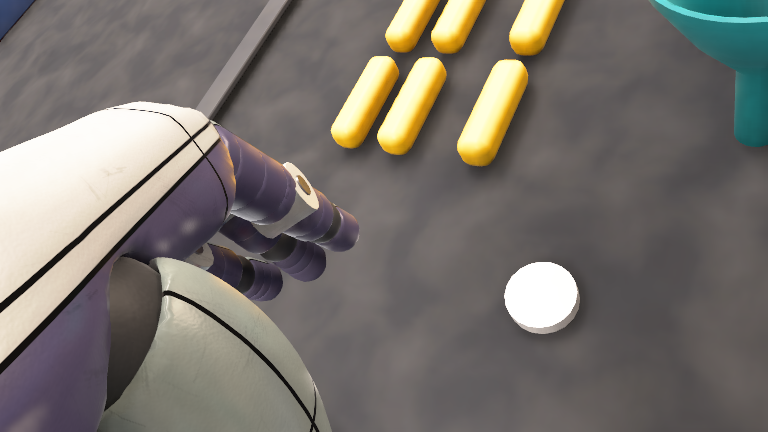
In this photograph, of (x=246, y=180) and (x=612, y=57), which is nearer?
(x=246, y=180)

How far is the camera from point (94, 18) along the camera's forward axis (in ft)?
2.456

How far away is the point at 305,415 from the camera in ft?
0.294

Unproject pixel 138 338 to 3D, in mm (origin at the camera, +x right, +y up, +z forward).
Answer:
(-31, -15, 77)

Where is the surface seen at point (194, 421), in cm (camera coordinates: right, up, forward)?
(-2.4, -2.6, 7.8)

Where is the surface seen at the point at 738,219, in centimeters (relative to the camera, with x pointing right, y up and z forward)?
(16.9, -0.2, 29.1)

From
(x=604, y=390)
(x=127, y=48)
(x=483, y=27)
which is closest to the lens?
(x=604, y=390)

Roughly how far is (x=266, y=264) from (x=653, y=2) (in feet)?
0.574

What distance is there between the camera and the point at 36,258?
66mm

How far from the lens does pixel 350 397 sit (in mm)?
327

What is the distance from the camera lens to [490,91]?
1.222 feet

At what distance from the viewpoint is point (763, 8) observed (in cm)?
26.9

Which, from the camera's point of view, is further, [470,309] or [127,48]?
[127,48]

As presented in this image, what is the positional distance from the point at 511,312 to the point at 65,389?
26.3 cm

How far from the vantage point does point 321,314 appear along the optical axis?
1.196 ft

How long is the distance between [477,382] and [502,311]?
39mm

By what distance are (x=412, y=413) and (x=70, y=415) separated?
0.261 m

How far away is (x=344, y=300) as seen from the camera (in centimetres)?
36.3

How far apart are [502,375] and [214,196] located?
0.733ft

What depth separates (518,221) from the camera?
1.120 ft

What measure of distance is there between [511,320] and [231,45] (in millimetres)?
399

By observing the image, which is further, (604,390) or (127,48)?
(127,48)

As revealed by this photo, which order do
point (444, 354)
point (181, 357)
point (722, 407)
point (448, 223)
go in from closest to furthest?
point (181, 357) < point (722, 407) < point (444, 354) < point (448, 223)
